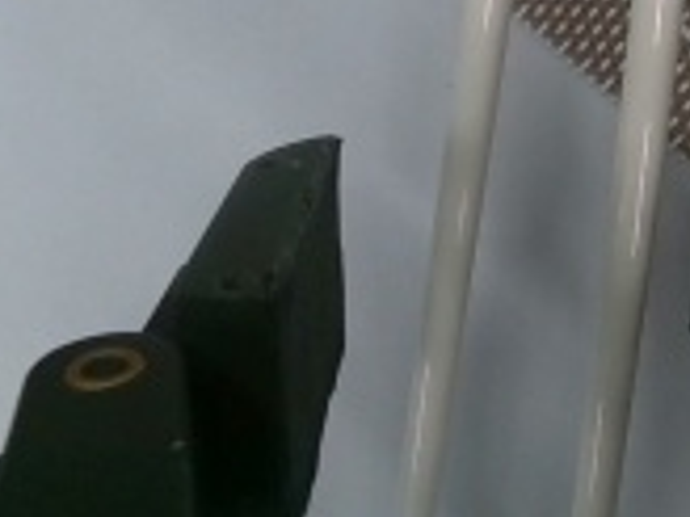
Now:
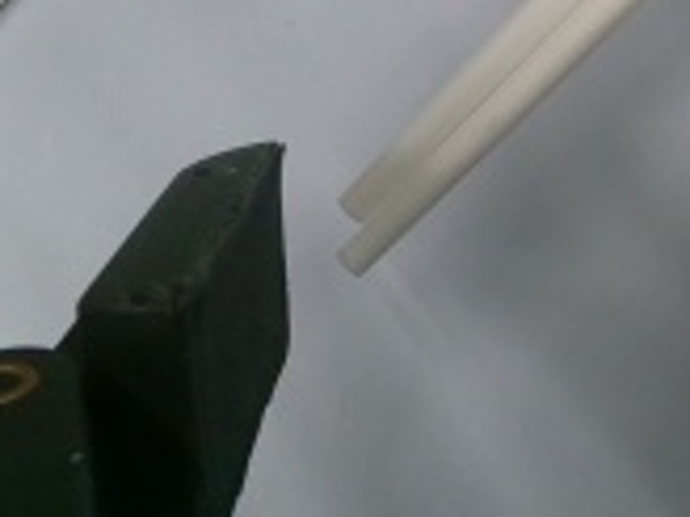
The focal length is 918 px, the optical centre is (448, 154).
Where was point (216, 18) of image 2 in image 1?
[51, 162]
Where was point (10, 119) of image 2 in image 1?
out of view
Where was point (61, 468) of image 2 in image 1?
on the gripper
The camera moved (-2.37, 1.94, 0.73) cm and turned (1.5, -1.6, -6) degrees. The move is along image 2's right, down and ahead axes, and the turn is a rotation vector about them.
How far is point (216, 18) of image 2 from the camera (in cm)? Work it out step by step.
Same point in image 1: (51, 162)
Lens distortion: small
With the camera's turn undone = (51, 162) rotated by (-1.5, 1.6, 6) degrees = (81, 146)
Shift in x = 81 - 216 = -135 px
Pixels from centre = 81 - 448 = -367 px
Depth = (focal length * move right - pixels from centre * move ahead) / shift = (918 * (-2.37) - (-367) * 0.73) / (-135) = (-2175.66 - (-267.91)) / (-135) = -1907.75 / (-135) = 14.1 cm
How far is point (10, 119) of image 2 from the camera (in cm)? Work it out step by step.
Same point in image 1: out of view, so can't triangulate
Estimated depth ≈ 15.2 cm
